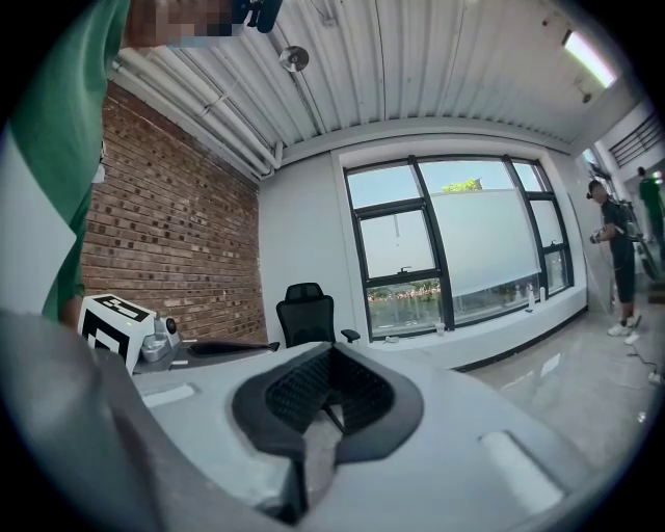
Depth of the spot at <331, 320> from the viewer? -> 1.4 m.
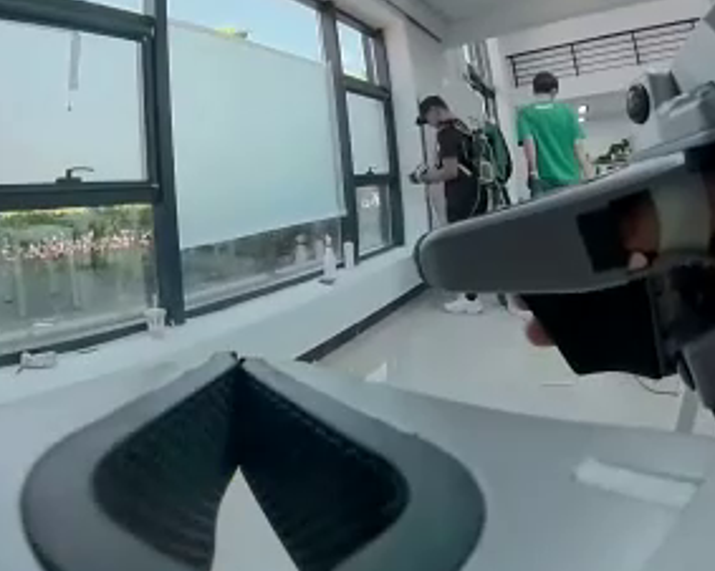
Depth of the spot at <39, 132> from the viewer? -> 1.0 m.
